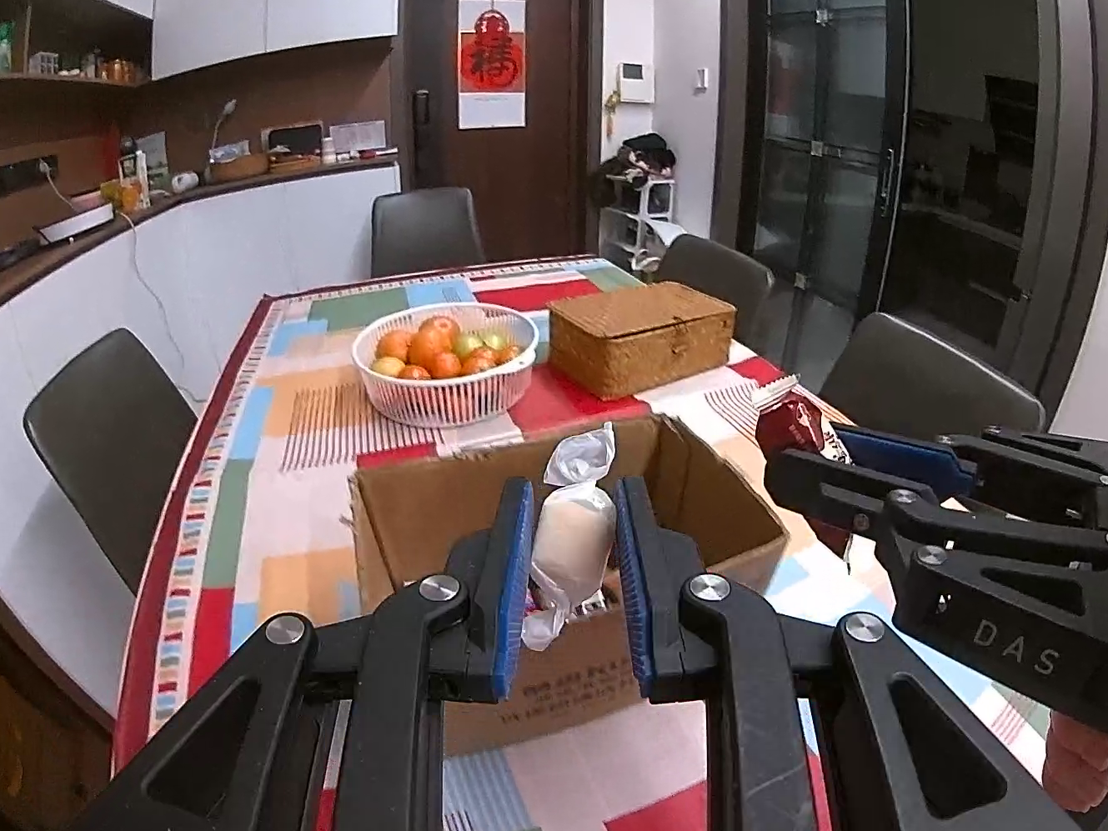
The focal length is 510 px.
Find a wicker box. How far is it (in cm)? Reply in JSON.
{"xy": [622, 342], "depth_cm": 65.6}
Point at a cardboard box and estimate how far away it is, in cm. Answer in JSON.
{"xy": [413, 508], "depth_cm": 33.3}
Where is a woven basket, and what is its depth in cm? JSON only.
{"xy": [455, 402], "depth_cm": 60.4}
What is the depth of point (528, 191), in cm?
253.4
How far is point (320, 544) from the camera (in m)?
0.43
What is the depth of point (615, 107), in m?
2.31
